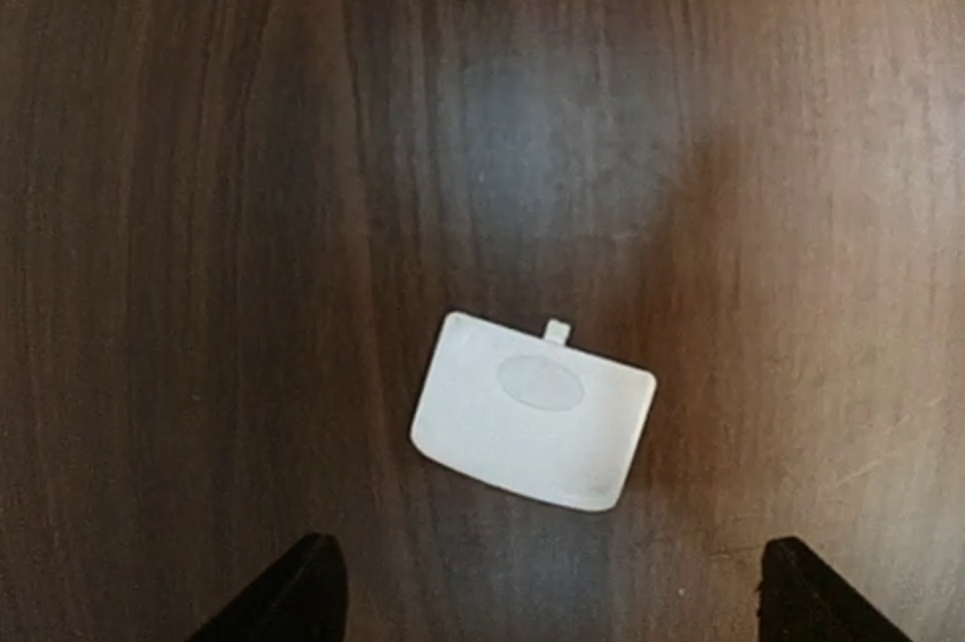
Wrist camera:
Question: How far should the jaws open to grab the small white cover @ (534, 417)?
[A] 1.9 inches [B] 3.1 inches [C] 1.2 inches
Answer: A

